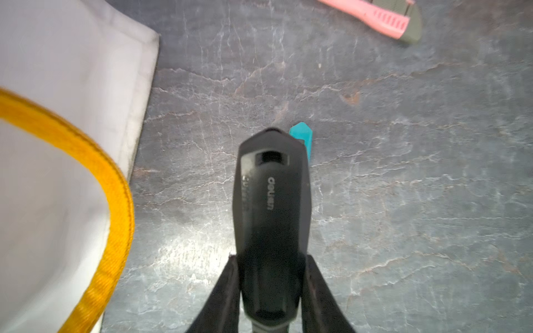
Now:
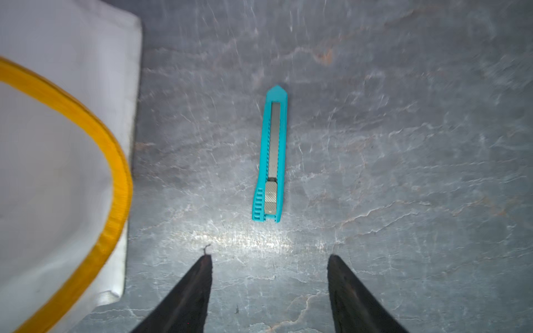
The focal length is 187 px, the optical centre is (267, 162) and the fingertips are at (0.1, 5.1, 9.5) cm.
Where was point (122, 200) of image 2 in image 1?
[119, 248]
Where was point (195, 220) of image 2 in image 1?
[196, 261]
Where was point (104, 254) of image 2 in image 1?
[88, 321]
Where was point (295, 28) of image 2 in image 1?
[324, 66]
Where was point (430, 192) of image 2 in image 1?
[448, 244]
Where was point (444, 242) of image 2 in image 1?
[460, 298]
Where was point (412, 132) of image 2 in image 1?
[433, 182]
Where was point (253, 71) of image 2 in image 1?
[276, 104]
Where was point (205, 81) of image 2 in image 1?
[224, 108]
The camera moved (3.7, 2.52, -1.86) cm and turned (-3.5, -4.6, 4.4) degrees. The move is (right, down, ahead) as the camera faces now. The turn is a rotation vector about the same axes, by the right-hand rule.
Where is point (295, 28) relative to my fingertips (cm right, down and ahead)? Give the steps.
In image 1: (324, 66)
Lens distortion: small
Corrected for the turn = (324, 66) rotated by (3.5, 4.6, -4.4) degrees = (335, 43)
Disparity in x = 335 - 295 = 40 px
Pixels from centre = 335 - 267 = 68 px
Depth = (focal length · move right - pixels from centre · move ahead) / disparity = (187 · 3.7 - 68 · (-1.86)) / 40 = (691.9 - (-126.48)) / 40 = 818.38 / 40 = 20.5 cm
Right of the camera ≈ 3.1 cm
Down from the camera ≈ -13.7 cm
Offset = (right, down, depth) - fingertips = (3.1, -13.7, 20.5) - (0.1, 5.1, 9.5) = (3.0, -18.8, 11.0) cm
Between the fingers? no
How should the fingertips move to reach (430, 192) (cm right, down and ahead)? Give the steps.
In image 1: (448, 244)
Lens distortion: small
Corrected for the turn = (448, 244) rotated by (3.5, 4.6, -4.4) degrees = (481, 222)
Disparity in x = 481 - 430 = 51 px
Pixels from centre = 481 - 267 = 214 px
Depth = (focal length · move right - pixels from centre · move ahead) / disparity = (187 · 3.7 - 214 · (-1.86)) / 51 = (691.9 - (-398.04)) / 51 = 1089.94 / 51 = 21.4 cm
Right of the camera ≈ 18.7 cm
Down from the camera ≈ 3.2 cm
Offset = (right, down, depth) - fingertips = (18.7, 3.2, 21.4) - (0.1, 5.1, 9.5) = (18.6, -1.9, 11.9) cm
Between the fingers? no
